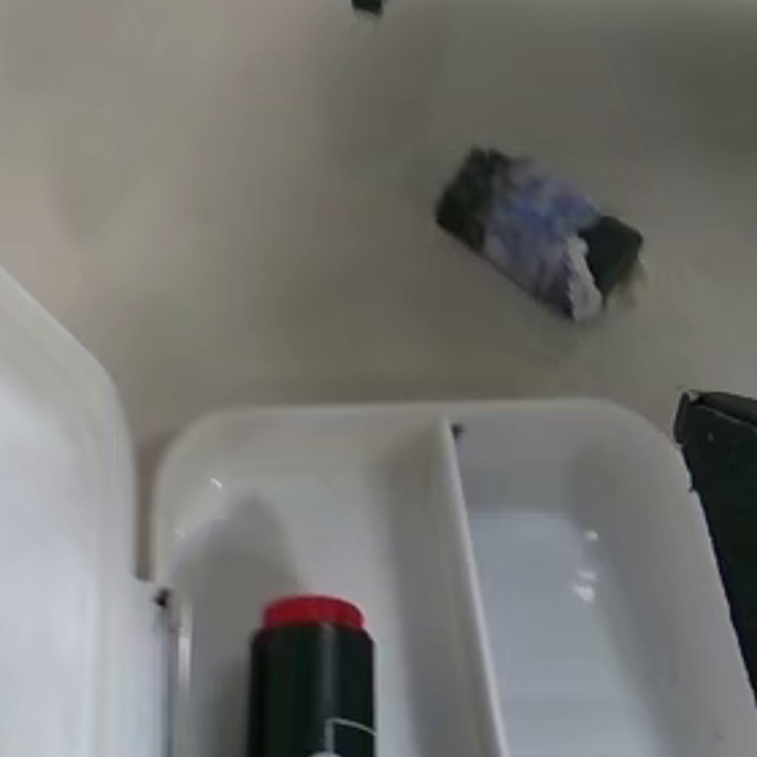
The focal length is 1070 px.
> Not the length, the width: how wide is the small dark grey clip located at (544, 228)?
Approximately 2.2 cm
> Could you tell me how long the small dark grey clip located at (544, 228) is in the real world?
Approximately 4.0 cm
